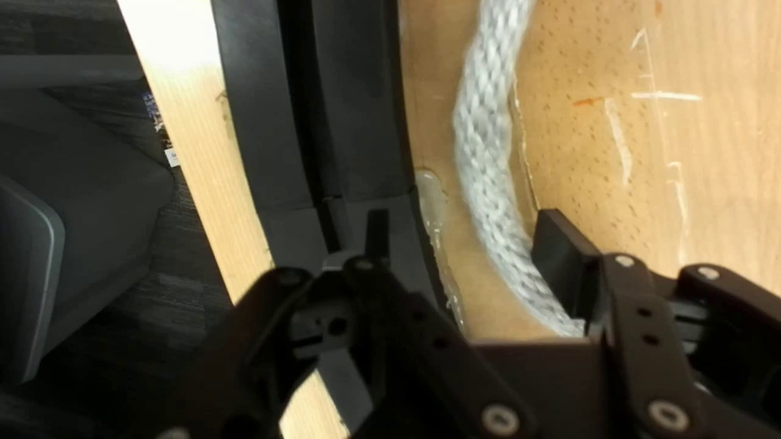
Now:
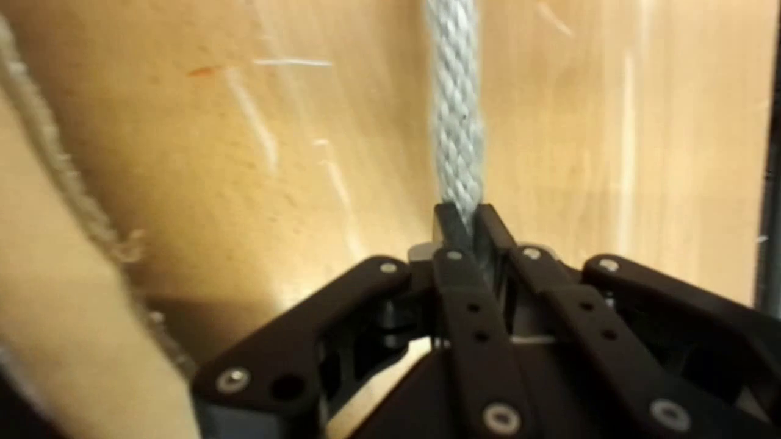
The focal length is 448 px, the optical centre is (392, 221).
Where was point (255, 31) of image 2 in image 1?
[639, 71]
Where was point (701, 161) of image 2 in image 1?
out of view
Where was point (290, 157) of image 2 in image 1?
[642, 174]
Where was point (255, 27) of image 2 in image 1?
[640, 67]
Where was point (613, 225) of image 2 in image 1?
out of view
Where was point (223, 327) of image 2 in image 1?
hidden
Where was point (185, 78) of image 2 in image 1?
[571, 107]
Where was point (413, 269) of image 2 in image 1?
on the gripper
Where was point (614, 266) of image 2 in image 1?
on the gripper
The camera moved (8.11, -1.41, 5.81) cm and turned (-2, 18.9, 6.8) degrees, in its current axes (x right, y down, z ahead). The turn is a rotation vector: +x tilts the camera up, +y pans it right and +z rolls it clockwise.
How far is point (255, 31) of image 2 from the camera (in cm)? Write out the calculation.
Same point in image 1: (639, 71)
Lens distortion: small
With the camera's turn undone = (639, 71) rotated by (2, -18.9, -6.8) degrees = (455, 53)
Disparity in x = 455 - 255 = 200 px
Pixels from centre = 455 - 392 = 63 px
Depth = (focal length * move right - pixels from centre * move ahead) / disparity = (448 * 8.11 - 63 * 5.81) / 200 = (3633.28 - 366.03) / 200 = 3267.25 / 200 = 16.3 cm
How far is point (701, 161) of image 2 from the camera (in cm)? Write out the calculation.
Same point in image 1: out of view, so can't triangulate
Estimated depth: about 20.3 cm
